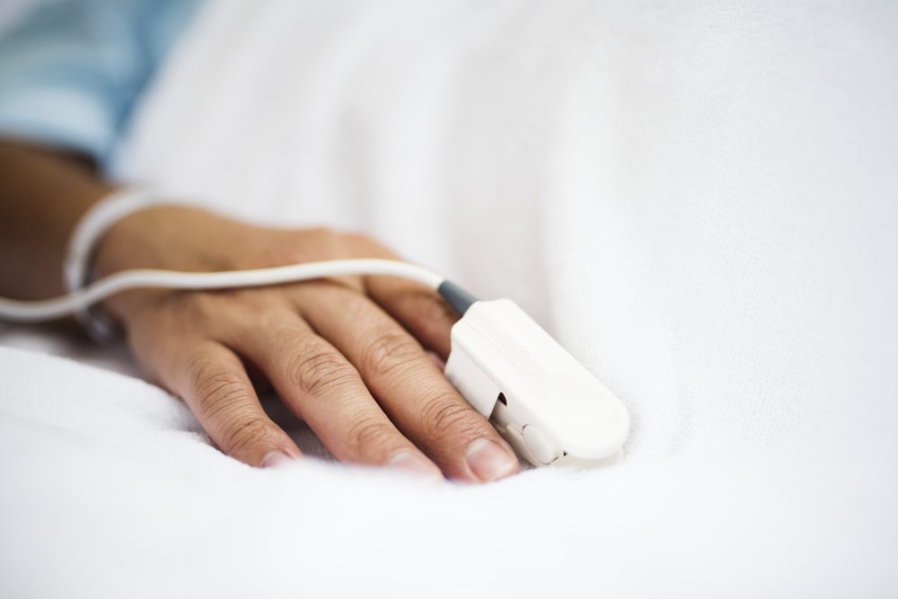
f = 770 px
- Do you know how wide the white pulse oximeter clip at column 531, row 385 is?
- About 2.6 cm.
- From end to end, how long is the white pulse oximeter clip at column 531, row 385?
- About 6.2 cm.
